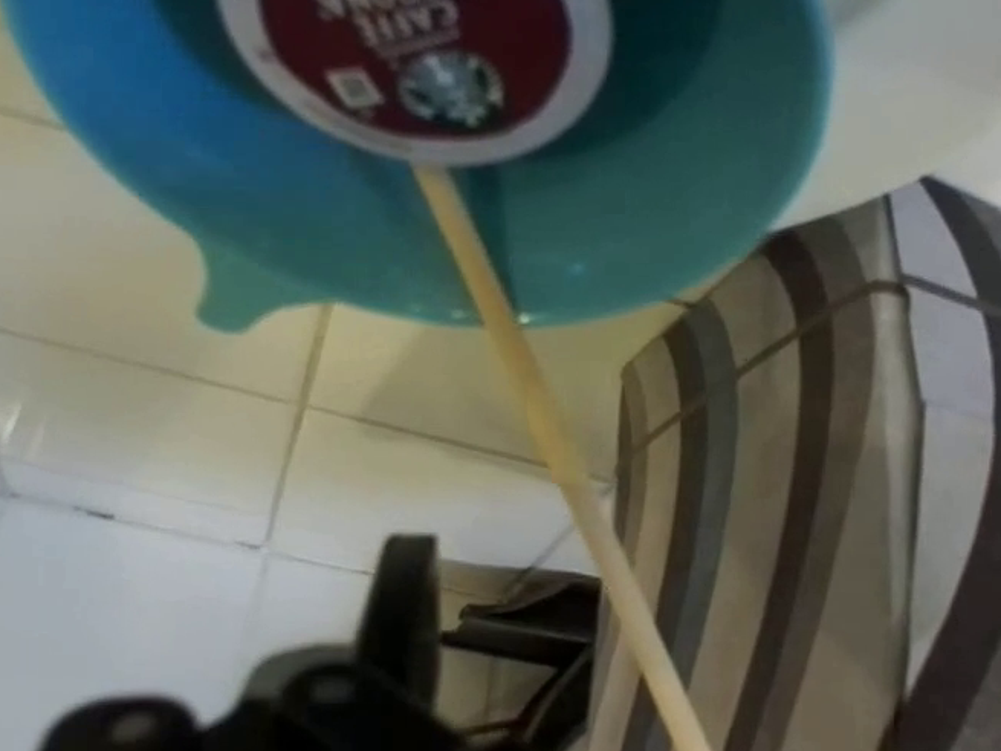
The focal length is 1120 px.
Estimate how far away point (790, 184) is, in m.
0.139
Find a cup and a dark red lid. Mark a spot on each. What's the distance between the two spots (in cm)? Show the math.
Cup: at (657, 224), depth ≈ 16.2 cm
Dark red lid: at (421, 35), depth ≈ 14.0 cm
Difference in the image plane ≈ 3.7 cm
Depth difference = 16.2 - 14.0 = 2.2 cm
Distance = sqrt(difference in the image plane^2 + depth difference^2) = sqrt(3.7^2 + 2.2^2) = 4.3 cm
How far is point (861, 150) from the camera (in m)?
0.203
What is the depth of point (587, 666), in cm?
46.7
